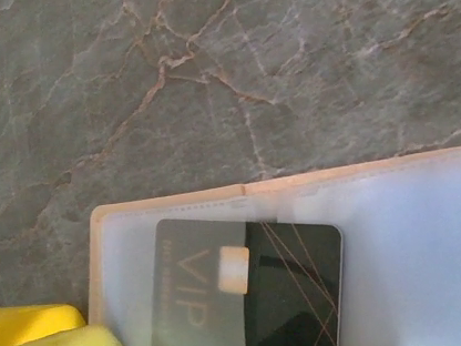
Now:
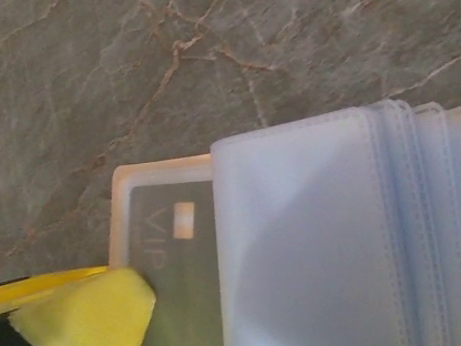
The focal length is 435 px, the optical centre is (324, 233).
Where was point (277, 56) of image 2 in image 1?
[280, 89]
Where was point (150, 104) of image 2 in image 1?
[128, 123]
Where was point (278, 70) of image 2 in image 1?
[280, 105]
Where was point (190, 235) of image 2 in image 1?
moved
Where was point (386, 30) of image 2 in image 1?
[405, 79]
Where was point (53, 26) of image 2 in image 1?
[18, 19]
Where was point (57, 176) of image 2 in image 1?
[12, 188]
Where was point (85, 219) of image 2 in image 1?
[44, 239]
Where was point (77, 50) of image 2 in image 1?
[44, 50]
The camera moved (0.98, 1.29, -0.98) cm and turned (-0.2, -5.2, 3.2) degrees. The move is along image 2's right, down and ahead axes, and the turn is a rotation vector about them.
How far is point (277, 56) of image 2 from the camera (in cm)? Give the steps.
In image 1: (280, 89)
Lens distortion: small
Corrected for the turn = (280, 89) rotated by (0.2, 5.2, -3.2) degrees = (312, 90)
Disparity in x = 312 - 277 = 35 px
Pixels from centre = 312 - 324 = -12 px
Depth = (focal length * move right - pixels from centre * move ahead) / disparity = (435 * 0.98 - (-12) * (-0.98)) / 35 = (426.3 - 11.76) / 35 = 414.54 / 35 = 11.8 cm
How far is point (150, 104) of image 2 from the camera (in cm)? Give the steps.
In image 1: (128, 123)
Lens distortion: small
Corrected for the turn = (128, 123) rotated by (0.2, 5.2, -3.2) degrees = (168, 135)
Disparity in y = 135 - 104 = 31 px
Pixels from centre = 135 - 233 = -98 px
Depth = (focal length * move down - pixels from centre * move ahead) / disparity = (435 * 1.29 - (-98) * (-0.98)) / 31 = (561.15 - 96.04) / 31 = 465.11 / 31 = 15.0 cm
